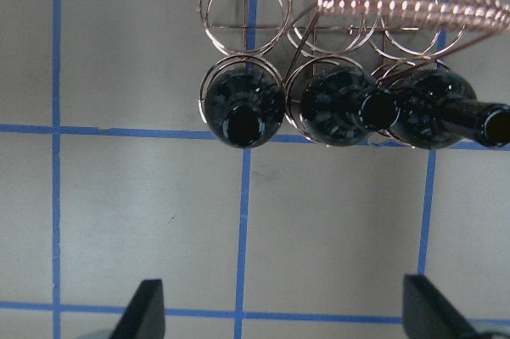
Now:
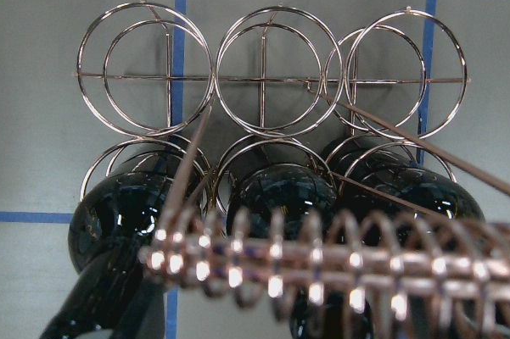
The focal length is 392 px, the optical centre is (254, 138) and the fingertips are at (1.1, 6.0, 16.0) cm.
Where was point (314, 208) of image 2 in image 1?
[362, 88]
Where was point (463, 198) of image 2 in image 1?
[466, 86]
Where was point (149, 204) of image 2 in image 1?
[254, 83]
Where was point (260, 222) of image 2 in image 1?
[323, 98]
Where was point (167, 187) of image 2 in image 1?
[262, 76]
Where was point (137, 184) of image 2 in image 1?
[243, 72]
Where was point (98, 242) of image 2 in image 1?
[228, 104]
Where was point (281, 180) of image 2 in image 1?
[336, 71]
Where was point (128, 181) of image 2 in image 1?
[235, 71]
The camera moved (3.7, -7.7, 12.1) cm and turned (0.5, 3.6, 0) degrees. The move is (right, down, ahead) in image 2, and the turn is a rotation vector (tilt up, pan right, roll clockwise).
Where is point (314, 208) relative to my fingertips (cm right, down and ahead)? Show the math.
Same point in image 1: (362, 88)
Lens distortion: small
Corrected for the turn = (362, 88) rotated by (-0.5, -3.6, 0) degrees = (336, 92)
Parallax in y = 92 - 208 = -116 px
Pixels from centre = 92 - 138 = -46 px
Depth = (focal length * move down - pixels from centre * move ahead) / parallax = (392 * (-7.7) - (-46) * 12.1) / (-116) = (-3018.4 - (-556.6)) / (-116) = -2461.8 / (-116) = 21.2 cm
Right of the camera = (x - centre x) * depth / focal length = (314 - 254) * 21.2 / 392 = 3.2 cm
Down from the camera = (y - centre y) * depth / focal length = (208 - 138) * 21.2 / 392 = 3.8 cm
Offset = (right, down, depth) - fingertips = (3.2, 3.8, 21.2) - (1.1, 6.0, 16.0) = (2.1, -2.2, 5.2) cm
Would the fingertips close on that exact spot? no
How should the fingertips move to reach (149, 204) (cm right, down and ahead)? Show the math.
Same point in image 1: (254, 83)
Lens distortion: small
Corrected for the turn = (254, 83) rotated by (-0.5, -3.6, 0) degrees = (229, 86)
Parallax in y = 86 - 204 = -118 px
Pixels from centre = 86 - 138 = -52 px
Depth = (focal length * move down - pixels from centre * move ahead) / parallax = (392 * (-7.7) - (-52) * 12.1) / (-118) = (-3018.4 - (-629.2)) / (-118) = -2389.2 / (-118) = 20.2 cm
Right of the camera = (x - centre x) * depth / focal length = (149 - 254) * 20.2 / 392 = -5.4 cm
Down from the camera = (y - centre y) * depth / focal length = (204 - 138) * 20.2 / 392 = 3.4 cm
Offset = (right, down, depth) - fingertips = (-5.4, 3.4, 20.2) - (1.1, 6.0, 16.0) = (-6.5, -2.6, 4.2) cm
Would the fingertips close on that exact spot? no
